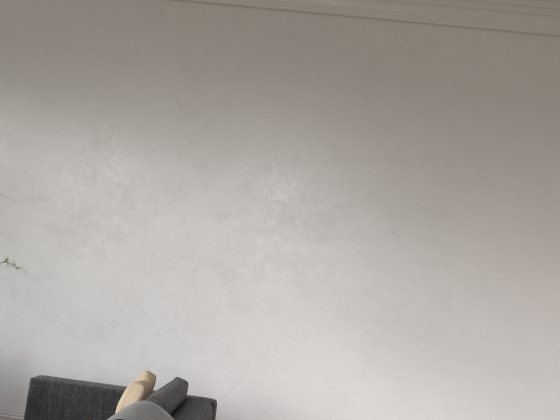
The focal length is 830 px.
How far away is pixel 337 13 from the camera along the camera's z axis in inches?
263

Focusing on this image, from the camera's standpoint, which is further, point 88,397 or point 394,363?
point 394,363

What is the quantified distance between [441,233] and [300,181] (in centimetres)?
116

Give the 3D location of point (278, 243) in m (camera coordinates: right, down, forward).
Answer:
(-0.02, 0.26, 6.52)

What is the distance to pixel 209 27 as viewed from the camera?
671cm

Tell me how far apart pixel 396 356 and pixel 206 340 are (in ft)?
4.84

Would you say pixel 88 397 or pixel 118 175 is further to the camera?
pixel 118 175

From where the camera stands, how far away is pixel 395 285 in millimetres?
6483

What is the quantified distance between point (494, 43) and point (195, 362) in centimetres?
342

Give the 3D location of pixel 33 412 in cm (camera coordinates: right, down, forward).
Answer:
(-162, 132, 531)

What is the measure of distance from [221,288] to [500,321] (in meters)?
2.16

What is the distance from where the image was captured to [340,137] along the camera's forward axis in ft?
21.7

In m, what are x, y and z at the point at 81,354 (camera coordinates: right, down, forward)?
(-1.57, 1.15, 6.43)

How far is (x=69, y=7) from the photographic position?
6734 millimetres

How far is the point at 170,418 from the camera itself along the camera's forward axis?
391 cm

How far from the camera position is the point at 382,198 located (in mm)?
6553

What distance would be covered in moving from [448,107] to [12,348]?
3.93 meters

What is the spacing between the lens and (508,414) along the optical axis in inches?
251

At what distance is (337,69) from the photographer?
6.67m

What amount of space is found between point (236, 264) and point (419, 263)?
55.6 inches

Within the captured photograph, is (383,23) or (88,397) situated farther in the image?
(383,23)
